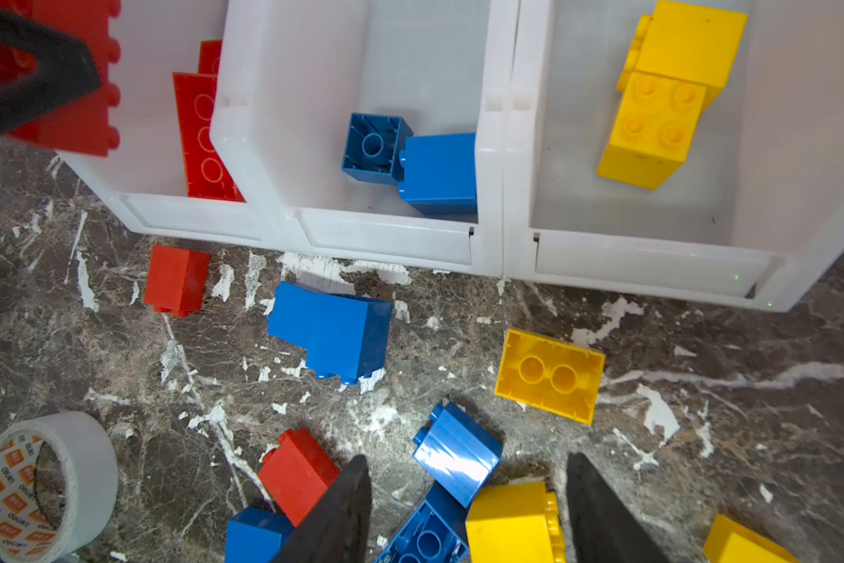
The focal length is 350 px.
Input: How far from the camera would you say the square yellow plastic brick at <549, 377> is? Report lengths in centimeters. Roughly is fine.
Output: 17 cm
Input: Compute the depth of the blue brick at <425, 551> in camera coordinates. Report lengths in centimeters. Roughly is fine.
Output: 18 cm
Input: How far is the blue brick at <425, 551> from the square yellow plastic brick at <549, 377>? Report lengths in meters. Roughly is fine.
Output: 0.11 m
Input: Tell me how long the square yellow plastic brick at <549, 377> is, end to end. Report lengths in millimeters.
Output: 47 mm
